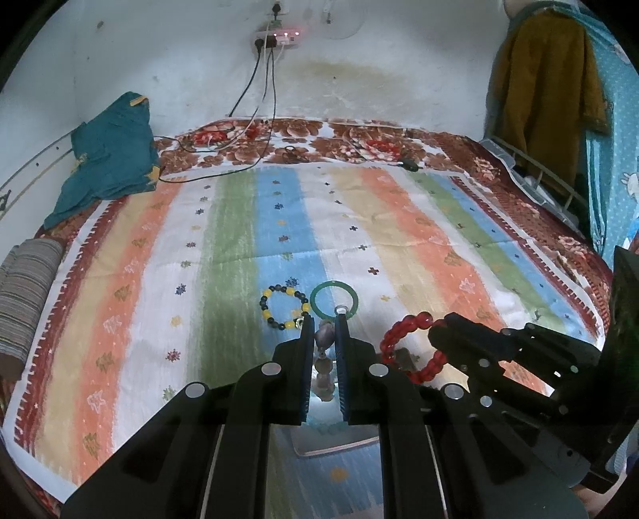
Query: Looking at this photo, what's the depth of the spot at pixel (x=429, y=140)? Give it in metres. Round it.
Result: 0.96 m.
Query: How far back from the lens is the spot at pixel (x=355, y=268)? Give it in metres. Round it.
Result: 0.43 m.
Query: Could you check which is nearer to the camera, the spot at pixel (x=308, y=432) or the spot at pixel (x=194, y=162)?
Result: The spot at pixel (x=308, y=432).
